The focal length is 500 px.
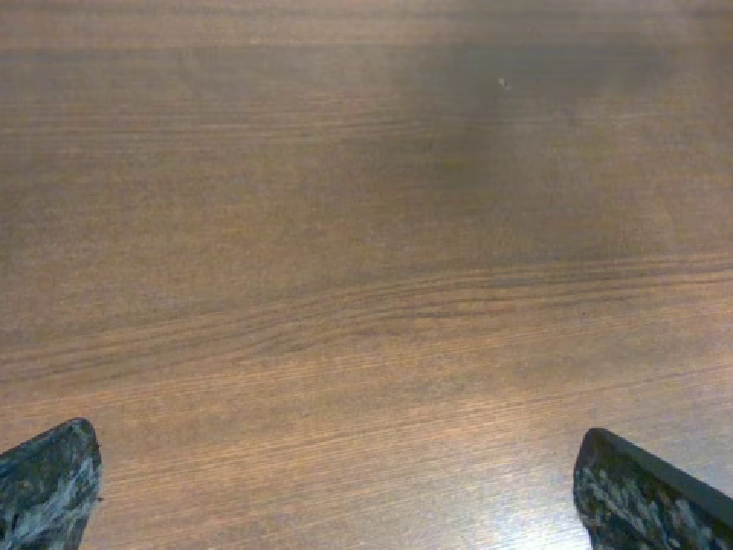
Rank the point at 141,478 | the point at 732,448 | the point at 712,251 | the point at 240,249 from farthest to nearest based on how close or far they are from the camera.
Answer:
the point at 712,251
the point at 732,448
the point at 240,249
the point at 141,478

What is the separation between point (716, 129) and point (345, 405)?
0.49m

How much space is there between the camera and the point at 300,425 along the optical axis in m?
0.33

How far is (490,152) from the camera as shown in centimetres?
45.0

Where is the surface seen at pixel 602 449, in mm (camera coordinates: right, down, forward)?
(42, 31, 90)

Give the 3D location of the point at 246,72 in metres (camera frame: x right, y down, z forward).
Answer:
(-0.104, -0.175, 0.424)

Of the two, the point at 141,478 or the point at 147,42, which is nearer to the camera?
the point at 141,478

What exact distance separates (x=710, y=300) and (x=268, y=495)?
0.41 meters

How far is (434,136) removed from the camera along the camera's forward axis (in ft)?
1.45

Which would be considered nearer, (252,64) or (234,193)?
(234,193)

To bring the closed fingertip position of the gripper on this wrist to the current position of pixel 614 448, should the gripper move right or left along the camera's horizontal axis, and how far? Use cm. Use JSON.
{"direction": "right", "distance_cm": 4.7}

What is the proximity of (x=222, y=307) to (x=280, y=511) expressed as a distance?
0.14 m

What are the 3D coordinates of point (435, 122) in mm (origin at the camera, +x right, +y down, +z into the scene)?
(62, -137, 449)

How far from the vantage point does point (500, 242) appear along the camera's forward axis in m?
0.42

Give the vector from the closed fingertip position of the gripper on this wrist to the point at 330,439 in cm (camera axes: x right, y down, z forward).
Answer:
(-2.0, 7.5, 23.4)

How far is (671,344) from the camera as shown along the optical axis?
415 millimetres

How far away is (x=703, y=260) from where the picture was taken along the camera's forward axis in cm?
45.7

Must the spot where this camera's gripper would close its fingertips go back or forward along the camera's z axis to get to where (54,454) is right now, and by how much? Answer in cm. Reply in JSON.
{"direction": "back", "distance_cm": 1.8}

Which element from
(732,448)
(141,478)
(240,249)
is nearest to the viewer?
(141,478)

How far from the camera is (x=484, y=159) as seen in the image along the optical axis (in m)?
0.45

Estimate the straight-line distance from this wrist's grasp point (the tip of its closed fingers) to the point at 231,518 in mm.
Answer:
247

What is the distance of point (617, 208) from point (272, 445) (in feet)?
1.19

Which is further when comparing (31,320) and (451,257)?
(451,257)

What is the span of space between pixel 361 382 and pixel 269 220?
0.14 metres

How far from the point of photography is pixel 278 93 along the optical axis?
423 mm

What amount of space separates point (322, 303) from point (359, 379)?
2.40 inches

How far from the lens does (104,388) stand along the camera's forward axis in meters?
0.31
